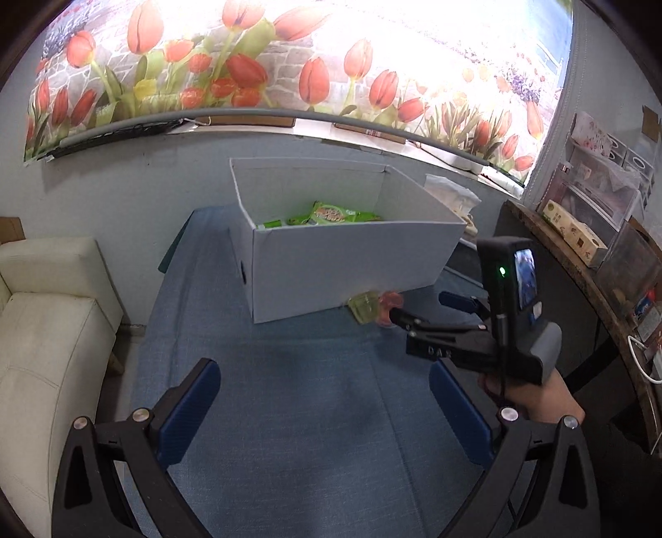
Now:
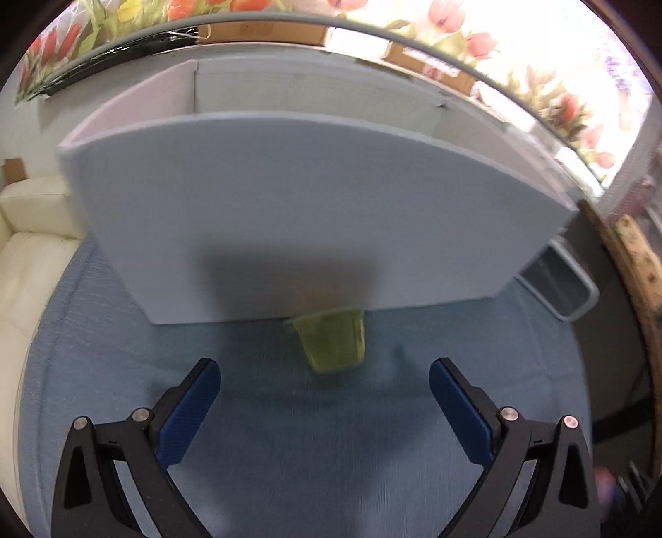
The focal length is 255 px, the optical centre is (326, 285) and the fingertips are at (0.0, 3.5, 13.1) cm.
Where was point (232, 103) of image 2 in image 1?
[256, 187]
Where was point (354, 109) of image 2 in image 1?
[331, 185]
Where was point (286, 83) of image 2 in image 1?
[288, 172]
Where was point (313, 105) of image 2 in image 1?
[305, 185]
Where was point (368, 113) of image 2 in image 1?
[338, 185]
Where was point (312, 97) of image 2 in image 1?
[304, 180]
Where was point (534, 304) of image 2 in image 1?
[463, 282]
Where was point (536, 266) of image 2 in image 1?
[457, 256]
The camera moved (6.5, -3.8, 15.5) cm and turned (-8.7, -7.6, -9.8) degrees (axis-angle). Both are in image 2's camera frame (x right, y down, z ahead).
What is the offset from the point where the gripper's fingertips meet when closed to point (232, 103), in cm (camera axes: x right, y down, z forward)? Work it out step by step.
Same point in image 1: (256, 187)
Lens distortion: too large to triangulate
Estimated depth ≈ 18.8 cm
Right of the camera ≈ -9.1 cm
Down from the camera ≈ -17.7 cm
From the fingertips = (right, down, depth) - fingertips = (-9.1, -17.7, 18.8) - (0.0, 3.5, 13.1) = (-9.1, -21.2, 5.7) cm
Between the fingers? no
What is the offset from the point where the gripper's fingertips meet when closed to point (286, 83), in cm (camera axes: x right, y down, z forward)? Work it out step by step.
Same point in image 1: (288, 172)
Lens distortion: too large to triangulate
Estimated depth ≈ 18.3 cm
Right of the camera ≈ -3.8 cm
Down from the camera ≈ -19.2 cm
From the fingertips = (right, down, depth) - fingertips = (-3.8, -19.2, 18.3) - (0.0, 3.5, 13.1) = (-3.8, -22.7, 5.2) cm
Between the fingers? no
